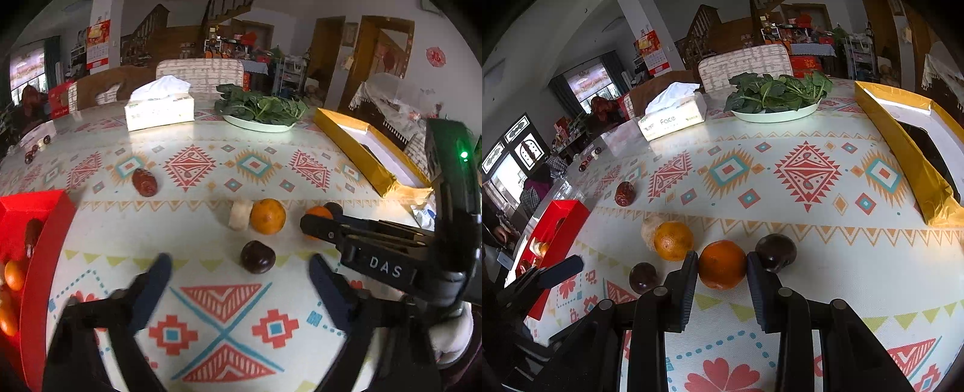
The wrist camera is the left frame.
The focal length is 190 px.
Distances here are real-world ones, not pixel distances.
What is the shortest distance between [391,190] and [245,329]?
11.74 inches

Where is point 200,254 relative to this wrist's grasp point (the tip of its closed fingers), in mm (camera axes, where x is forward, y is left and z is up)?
(25, 34, -10)

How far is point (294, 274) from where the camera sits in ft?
0.50

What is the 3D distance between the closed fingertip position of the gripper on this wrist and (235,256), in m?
0.03

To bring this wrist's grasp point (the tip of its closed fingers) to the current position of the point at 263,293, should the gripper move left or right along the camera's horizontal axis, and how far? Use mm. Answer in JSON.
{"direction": "right", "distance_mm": 19}

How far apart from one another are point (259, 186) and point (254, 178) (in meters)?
0.01

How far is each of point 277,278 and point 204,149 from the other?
0.695 feet

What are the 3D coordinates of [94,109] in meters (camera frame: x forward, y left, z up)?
(0.436, 0.514, 0.331)

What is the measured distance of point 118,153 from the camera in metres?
0.25

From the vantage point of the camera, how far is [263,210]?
0.521 ft

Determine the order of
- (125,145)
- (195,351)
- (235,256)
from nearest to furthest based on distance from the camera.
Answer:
(195,351)
(235,256)
(125,145)

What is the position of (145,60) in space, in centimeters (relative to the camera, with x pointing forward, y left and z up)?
(233.1, 175.2, 265.5)

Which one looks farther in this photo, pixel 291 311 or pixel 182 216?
pixel 182 216

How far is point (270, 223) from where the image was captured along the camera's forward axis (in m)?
0.16

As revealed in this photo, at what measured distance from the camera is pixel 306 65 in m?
2.81

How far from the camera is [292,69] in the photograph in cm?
294.9

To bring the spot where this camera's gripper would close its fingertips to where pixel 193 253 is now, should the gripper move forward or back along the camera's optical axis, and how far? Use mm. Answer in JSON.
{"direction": "forward", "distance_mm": 25}

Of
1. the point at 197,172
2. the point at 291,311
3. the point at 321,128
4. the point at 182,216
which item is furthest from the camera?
the point at 321,128

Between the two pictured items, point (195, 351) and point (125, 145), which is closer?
point (195, 351)

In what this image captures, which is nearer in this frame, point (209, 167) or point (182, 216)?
point (182, 216)

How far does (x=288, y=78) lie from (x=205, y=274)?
13.351 feet

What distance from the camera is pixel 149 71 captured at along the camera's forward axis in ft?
1.99

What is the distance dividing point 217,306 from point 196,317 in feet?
0.06

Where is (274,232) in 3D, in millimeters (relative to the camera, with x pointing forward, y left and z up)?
(165, -31, -26)

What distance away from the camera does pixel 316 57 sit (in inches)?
99.05

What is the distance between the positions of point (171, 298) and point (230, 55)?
2982 mm

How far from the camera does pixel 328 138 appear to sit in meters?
0.39
